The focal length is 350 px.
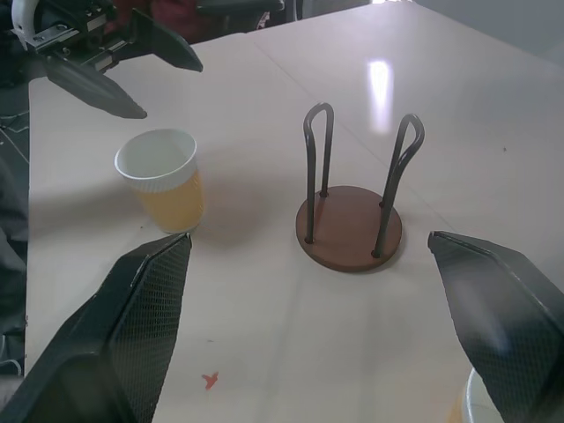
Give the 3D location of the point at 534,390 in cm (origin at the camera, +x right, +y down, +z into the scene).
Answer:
(4.7, 3.3, 6.3)

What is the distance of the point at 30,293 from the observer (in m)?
0.320

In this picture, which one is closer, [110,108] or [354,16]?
[110,108]

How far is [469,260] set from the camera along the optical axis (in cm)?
8.3

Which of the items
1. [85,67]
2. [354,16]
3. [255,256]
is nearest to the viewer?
[85,67]

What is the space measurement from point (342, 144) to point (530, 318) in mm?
395

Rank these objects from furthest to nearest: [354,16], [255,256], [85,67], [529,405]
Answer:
[354,16] → [255,256] → [85,67] → [529,405]

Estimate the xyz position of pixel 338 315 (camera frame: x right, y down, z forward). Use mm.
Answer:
(51, 88, 291)

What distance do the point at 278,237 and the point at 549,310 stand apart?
0.291 metres

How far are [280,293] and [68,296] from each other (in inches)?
7.74

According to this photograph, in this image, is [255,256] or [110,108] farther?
[255,256]

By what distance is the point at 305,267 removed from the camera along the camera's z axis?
32.4 cm

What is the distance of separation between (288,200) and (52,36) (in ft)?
0.806

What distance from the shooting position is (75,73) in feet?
0.746

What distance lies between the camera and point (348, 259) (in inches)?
12.64

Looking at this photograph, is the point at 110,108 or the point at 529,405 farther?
the point at 110,108

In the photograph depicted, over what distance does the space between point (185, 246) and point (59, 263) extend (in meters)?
0.314

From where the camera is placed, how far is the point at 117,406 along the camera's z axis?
0.199 ft

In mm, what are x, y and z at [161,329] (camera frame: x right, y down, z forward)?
(-26, 27, 78)

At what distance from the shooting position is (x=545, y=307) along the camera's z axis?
6.1cm

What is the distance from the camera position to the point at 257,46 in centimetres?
65.6

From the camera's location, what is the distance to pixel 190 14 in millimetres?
892

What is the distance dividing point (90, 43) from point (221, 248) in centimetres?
20.2
